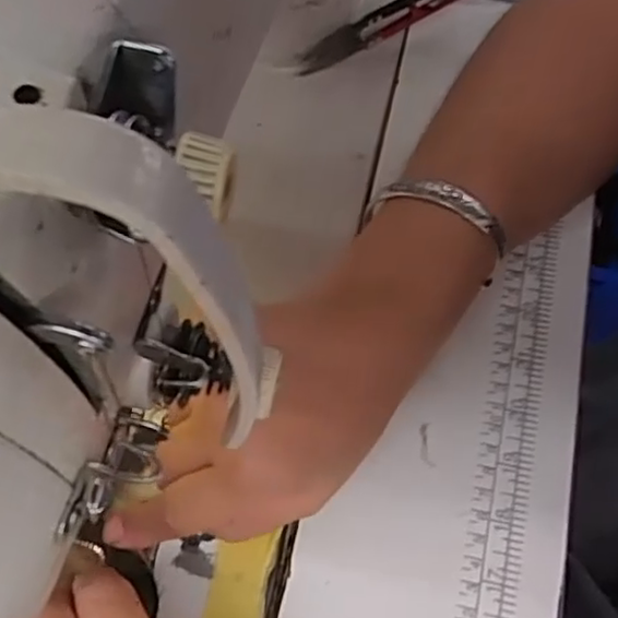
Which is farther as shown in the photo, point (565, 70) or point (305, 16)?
point (305, 16)

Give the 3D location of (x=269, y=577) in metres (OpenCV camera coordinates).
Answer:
(-0.017, 0.111, 0.286)

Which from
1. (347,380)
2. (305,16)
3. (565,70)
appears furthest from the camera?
(305,16)

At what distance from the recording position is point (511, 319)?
347 millimetres

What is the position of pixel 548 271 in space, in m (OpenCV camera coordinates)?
(0.115, -0.017, 0.360)

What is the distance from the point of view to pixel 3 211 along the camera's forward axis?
0.106 m

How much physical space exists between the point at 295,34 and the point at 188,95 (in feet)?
0.822

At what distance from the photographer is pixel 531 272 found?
1.178 feet

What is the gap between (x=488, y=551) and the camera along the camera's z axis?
0.299 m

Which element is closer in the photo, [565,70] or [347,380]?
[347,380]

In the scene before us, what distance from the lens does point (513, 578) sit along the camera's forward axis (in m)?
0.295

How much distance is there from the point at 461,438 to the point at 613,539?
7.46 inches

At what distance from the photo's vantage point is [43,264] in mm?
116

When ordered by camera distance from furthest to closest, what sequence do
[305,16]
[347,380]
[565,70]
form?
[305,16] → [565,70] → [347,380]

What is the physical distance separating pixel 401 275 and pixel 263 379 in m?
0.103

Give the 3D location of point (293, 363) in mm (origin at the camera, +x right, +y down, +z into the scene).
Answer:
(-7, 21, 261)

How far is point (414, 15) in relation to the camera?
1.354 feet

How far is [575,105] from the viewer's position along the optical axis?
319 mm

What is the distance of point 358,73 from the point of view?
41.9 cm

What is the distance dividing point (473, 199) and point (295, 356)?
0.348 feet

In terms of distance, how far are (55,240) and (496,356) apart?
25.7 cm
